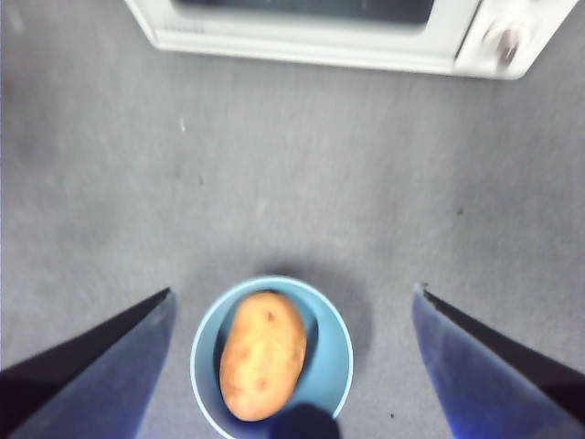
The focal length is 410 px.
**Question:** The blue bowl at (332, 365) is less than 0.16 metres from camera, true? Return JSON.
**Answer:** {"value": false}

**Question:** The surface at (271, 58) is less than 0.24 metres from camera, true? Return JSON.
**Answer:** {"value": false}

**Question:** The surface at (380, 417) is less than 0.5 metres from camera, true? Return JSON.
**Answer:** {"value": true}

